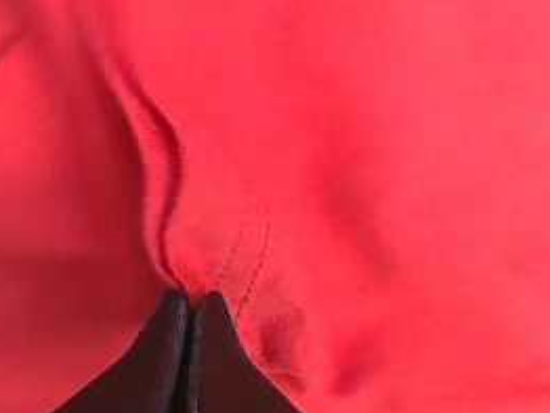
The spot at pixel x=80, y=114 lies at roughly 150 mm from the camera.
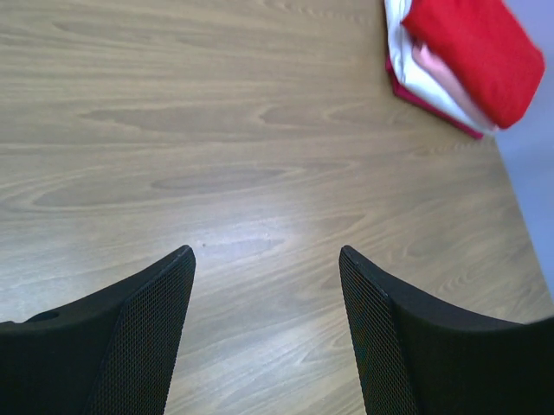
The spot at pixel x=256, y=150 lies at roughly 395 mm from the camera.
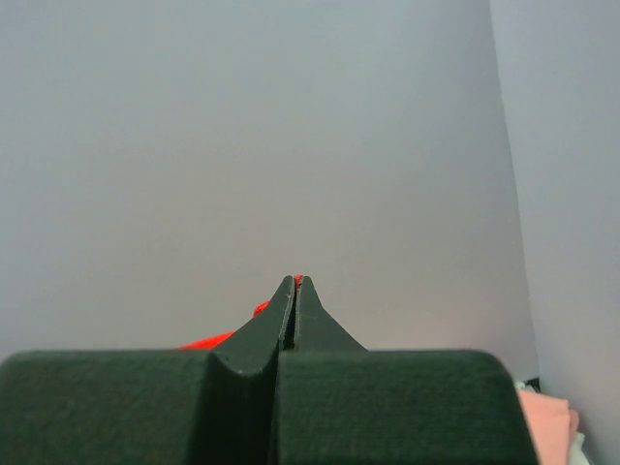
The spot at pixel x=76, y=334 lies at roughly 730 mm from the camera.
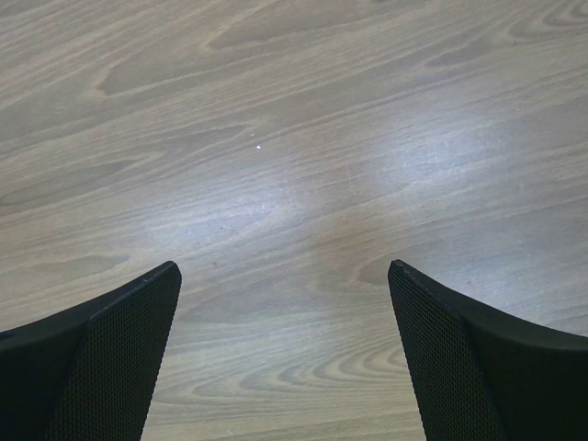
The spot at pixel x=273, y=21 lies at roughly 282 mm from the camera.
